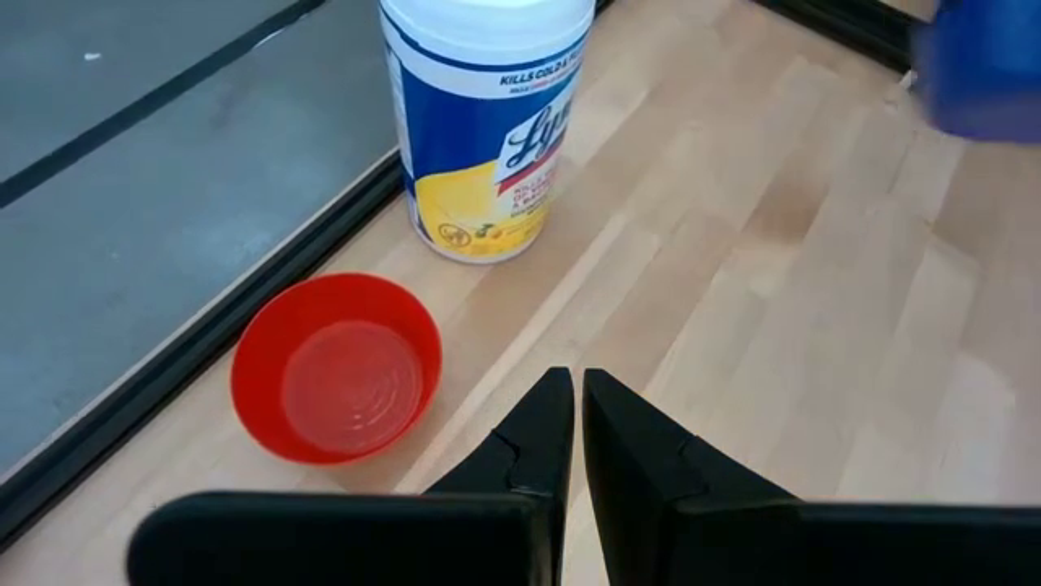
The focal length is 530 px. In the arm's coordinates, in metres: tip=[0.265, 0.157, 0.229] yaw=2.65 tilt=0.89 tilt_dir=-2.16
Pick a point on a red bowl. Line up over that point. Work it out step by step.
Red bowl: pixel (337, 355)
Going straight down, the gripper lands at: (497, 533)
Offset right in the image ≈ -0.111 m
Offset up in the image ≈ 0.107 m
Image right, in the arm's axes = (cos(yaw), sin(yaw)) = (cos(2.65), sin(2.65)) = (-0.882, 0.472)
Image up, in the arm's axes = (-sin(yaw), cos(yaw)) = (-0.472, -0.882)
Move = offset right · image right + offset up · image up = -0.111 · (-0.882, 0.472) + 0.107 · (-0.472, -0.882) = (0.047, -0.147) m
Target = tip + move = (0.265, 0.157) + (0.047, -0.147) = (0.312, 0.010) m
Distance to move = √(0.047² + (-0.147)²) = 0.154 m
Already lined up (within 0.02 m)? 0.154 ≥ 0.02, so no
